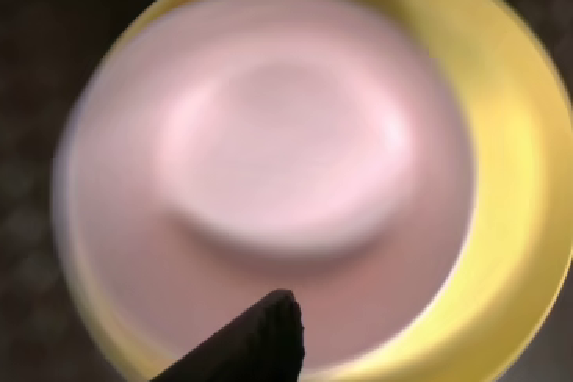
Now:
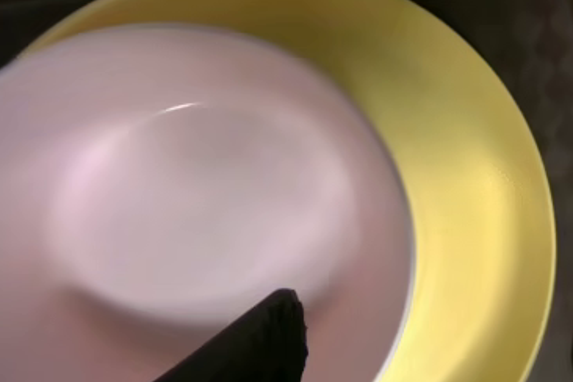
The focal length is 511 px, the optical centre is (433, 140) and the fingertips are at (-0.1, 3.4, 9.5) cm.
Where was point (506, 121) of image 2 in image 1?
[545, 87]
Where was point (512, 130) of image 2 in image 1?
[548, 95]
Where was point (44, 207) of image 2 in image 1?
[156, 142]
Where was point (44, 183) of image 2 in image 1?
[157, 121]
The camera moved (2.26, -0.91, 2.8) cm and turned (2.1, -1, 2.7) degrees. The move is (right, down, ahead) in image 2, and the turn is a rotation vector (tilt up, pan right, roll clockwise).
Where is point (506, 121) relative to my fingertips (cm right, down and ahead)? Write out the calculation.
Match in image 1: (545, 87)
Lens distortion: small
With the camera's turn undone = (545, 87) rotated by (-2.1, 1, -2.7) degrees = (552, 100)
Disparity in x = 552 - 506 = 46 px
Pixels from centre = 552 - 433 = 119 px
Depth = (focal length · move right - pixels from centre · move ahead) / disparity = (511 · 2.26 - 119 · 2.8) / 46 = (1154.86 - 333.2) / 46 = 821.66 / 46 = 17.9 cm
Right of the camera = (x - centre x) · depth / focal length = (506 - 433) · 17.9 / 511 = 2.6 cm
Down from the camera = (y - centre y) · depth / focal length = (121 - 140) · 17.9 / 511 = -0.7 cm
From the fingertips = (right, down, depth) - fingertips = (2.6, -0.7, 17.9) - (-0.1, 3.4, 9.5) = (2.7, -4.1, 8.4) cm
Between the fingers? no
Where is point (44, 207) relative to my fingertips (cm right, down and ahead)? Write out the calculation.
Match in image 1: (156, 142)
Lens distortion: small
With the camera's turn undone = (156, 142) rotated by (-2.1, 1, -2.7) degrees = (168, 173)
Disparity in x = 168 - 44 = 124 px
Pixels from centre = 168 - 433 = -265 px
Depth = (focal length · move right - pixels from centre · move ahead) / disparity = (511 · 2.26 - (-265) · 2.8) / 124 = (1154.86 - (-742)) / 124 = 1896.86 / 124 = 15.3 cm
Right of the camera = (x - centre x) · depth / focal length = (44 - 433) · 15.3 / 511 = -11.6 cm
Down from the camera = (y - centre y) · depth / focal length = (207 - 140) · 15.3 / 511 = 2.0 cm
From the fingertips = (right, down, depth) - fingertips = (-11.6, 2.0, 15.3) - (-0.1, 3.4, 9.5) = (-11.5, -1.4, 5.8) cm
Between the fingers? no
